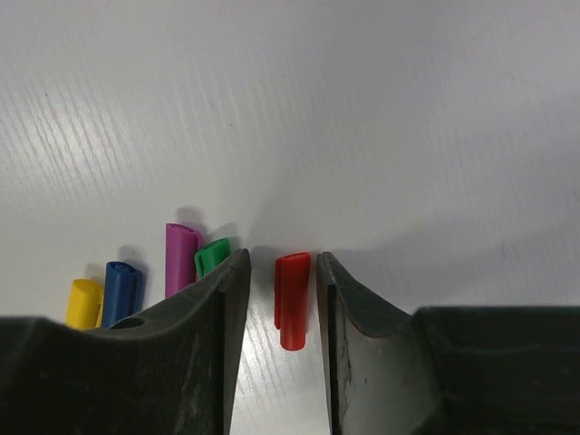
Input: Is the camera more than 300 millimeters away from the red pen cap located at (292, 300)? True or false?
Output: false
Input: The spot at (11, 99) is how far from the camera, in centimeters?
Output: 14.6
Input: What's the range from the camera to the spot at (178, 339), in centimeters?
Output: 6.7
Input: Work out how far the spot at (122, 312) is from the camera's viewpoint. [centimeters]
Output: 15.0
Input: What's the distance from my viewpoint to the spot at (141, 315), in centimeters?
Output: 8.1
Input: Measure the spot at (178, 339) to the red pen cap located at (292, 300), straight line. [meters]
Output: 0.084
